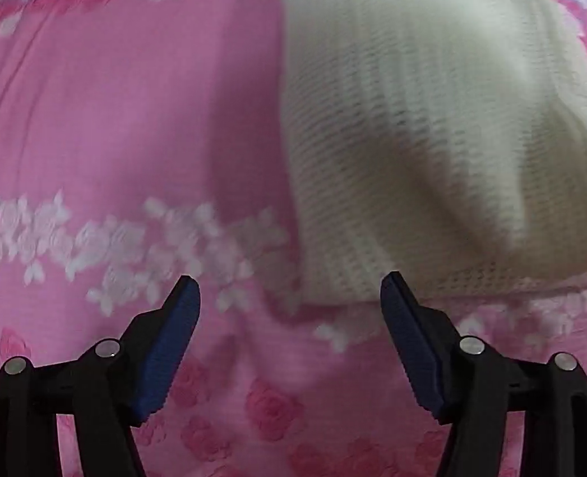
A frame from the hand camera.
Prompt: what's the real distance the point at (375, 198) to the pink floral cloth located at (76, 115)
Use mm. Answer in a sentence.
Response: The vector from the point at (375, 198) to the pink floral cloth located at (76, 115) has a length of 210 millimetres.

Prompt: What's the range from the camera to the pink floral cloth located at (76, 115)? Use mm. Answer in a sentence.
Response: The distance between the camera and the pink floral cloth located at (76, 115) comes out to 201 millimetres.

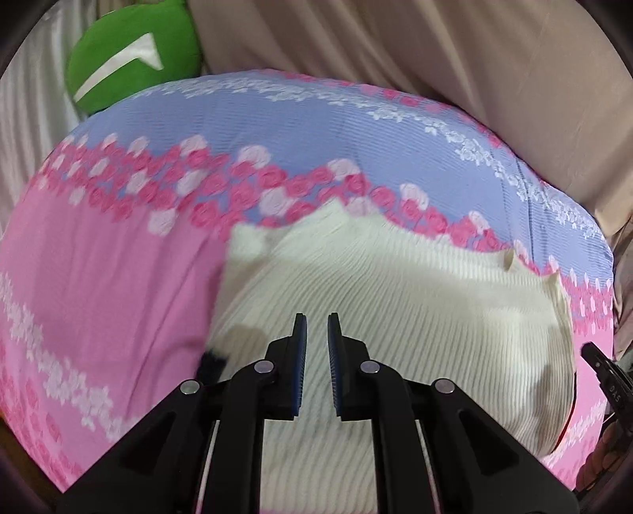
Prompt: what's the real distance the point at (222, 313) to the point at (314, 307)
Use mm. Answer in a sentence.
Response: The vector from the point at (222, 313) to the point at (314, 307) has a length of 62 millimetres.

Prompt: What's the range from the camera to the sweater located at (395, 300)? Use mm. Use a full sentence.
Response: The distance between the camera and the sweater located at (395, 300) comes out to 178 millimetres.

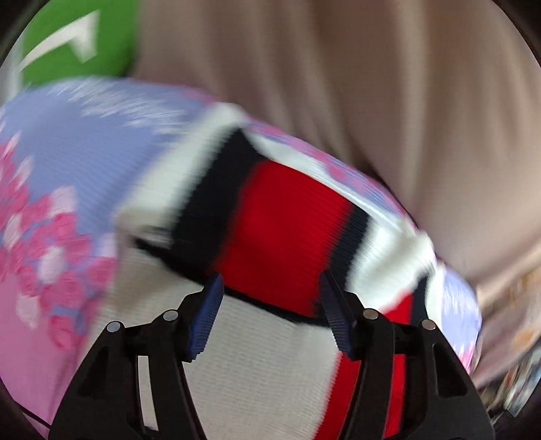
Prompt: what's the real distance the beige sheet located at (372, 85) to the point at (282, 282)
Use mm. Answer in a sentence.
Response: The vector from the beige sheet located at (372, 85) to the point at (282, 282) has a length of 212 millimetres.

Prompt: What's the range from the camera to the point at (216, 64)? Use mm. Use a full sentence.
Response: The distance between the camera and the point at (216, 64) comes out to 211 millimetres.

